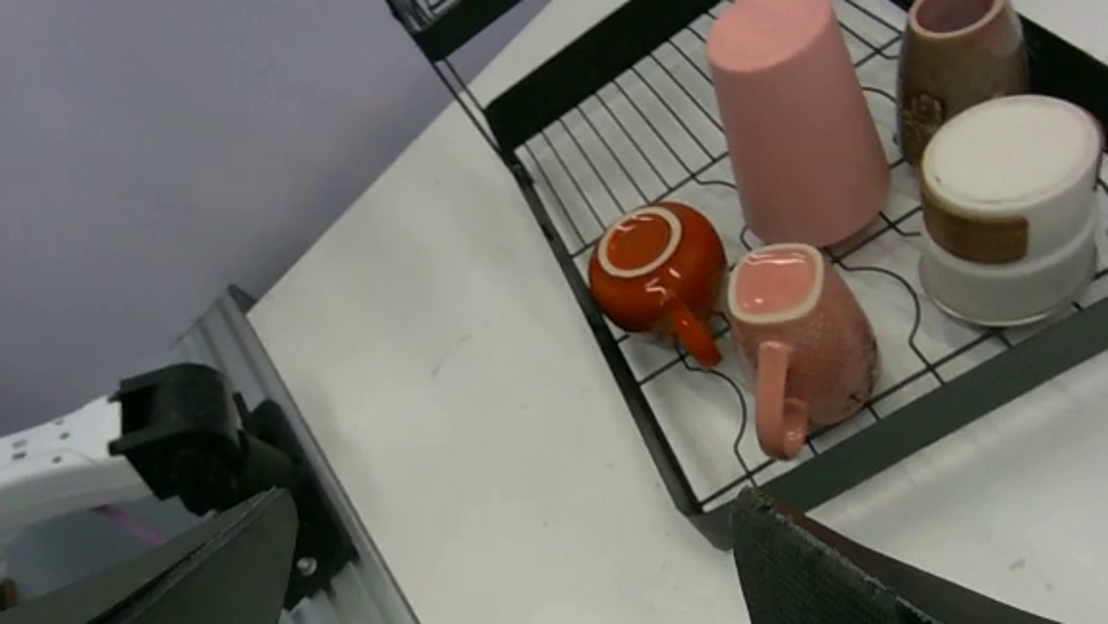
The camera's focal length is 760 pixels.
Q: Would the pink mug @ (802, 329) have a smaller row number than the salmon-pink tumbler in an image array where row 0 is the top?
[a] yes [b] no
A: b
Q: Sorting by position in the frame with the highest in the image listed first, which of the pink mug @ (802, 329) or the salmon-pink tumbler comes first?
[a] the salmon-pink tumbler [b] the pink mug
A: a
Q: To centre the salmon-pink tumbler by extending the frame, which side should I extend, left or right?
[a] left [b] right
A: b
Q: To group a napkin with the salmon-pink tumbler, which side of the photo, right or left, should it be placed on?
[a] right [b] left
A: a
